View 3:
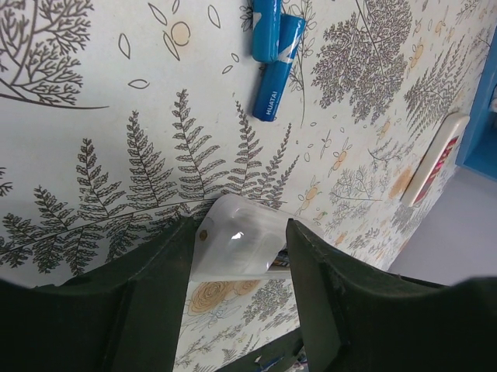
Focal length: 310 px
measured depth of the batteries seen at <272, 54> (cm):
11.6
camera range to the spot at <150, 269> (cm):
8.4
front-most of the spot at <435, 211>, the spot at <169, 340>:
spot at <169, 340>
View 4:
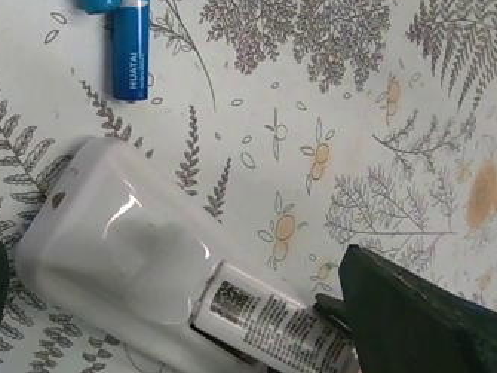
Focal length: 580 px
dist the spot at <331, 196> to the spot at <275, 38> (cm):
8.3
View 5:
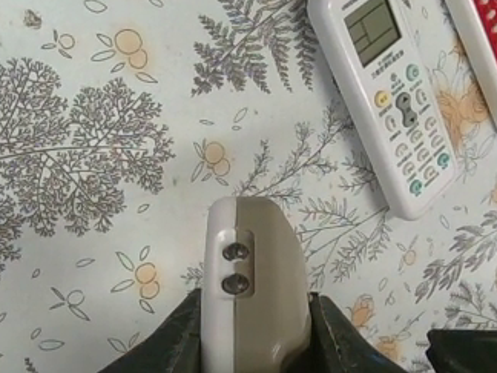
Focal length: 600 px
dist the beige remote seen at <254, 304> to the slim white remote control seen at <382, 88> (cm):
20.7
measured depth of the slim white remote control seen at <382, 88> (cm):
29.5
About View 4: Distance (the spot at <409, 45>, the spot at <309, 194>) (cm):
9.7
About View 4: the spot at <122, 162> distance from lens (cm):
15.9
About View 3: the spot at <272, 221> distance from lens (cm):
16.8
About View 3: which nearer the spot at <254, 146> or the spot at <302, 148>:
spot at <254, 146>
